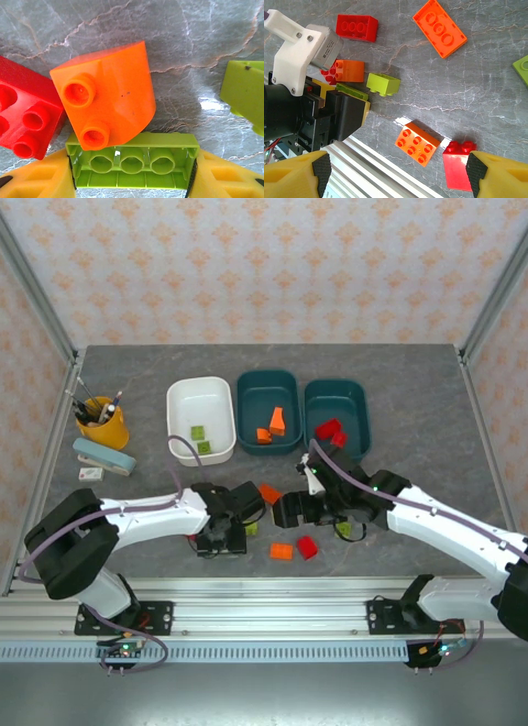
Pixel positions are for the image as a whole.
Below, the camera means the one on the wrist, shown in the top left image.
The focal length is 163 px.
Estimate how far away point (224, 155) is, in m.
0.098
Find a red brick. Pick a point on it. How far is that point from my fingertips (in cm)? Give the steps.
Where the fingertips would meet: at (132, 159), depth ≈ 9.4 cm
Red brick: at (22, 117), depth ≈ 6.2 cm
Forward = object depth - fingertip depth = 6.2 - 9.4 = -3.2 cm
Right of the fingertips ≈ -4.2 cm
Down from the fingertips ≈ -2.8 cm
Total distance = sqrt(forward^2 + right^2 + down^2) = sqrt((-3.2)^2 + (-4.2)^2 + (-2.8)^2) = 6.0 cm
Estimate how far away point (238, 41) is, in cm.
7.1
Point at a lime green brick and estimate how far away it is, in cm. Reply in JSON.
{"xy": [132, 163], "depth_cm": 8.5}
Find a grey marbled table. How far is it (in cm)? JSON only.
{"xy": [194, 36], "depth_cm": 7.1}
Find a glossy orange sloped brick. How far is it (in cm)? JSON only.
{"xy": [109, 92], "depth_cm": 5.1}
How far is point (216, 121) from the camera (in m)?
0.088
